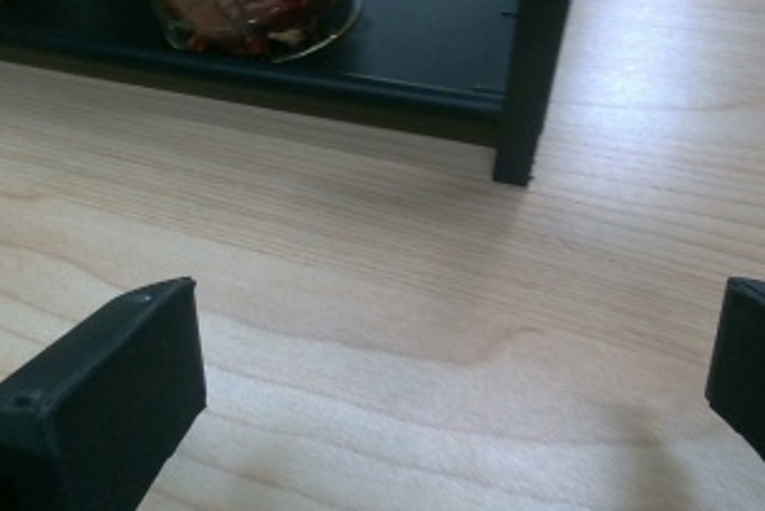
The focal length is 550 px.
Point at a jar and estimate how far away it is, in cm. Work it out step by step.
Location: (255, 8)
Opposite edges: (157, 11), (358, 11)
Span in pixels = 358 - 157 = 201 px
Real span ≈ 5.9 cm
Distance = focal length * real span / span in pixels = 550 * 5.9 / 201 = 16.1 cm
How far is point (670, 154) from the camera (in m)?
0.153
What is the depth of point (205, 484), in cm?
10.4
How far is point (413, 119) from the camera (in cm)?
16.3
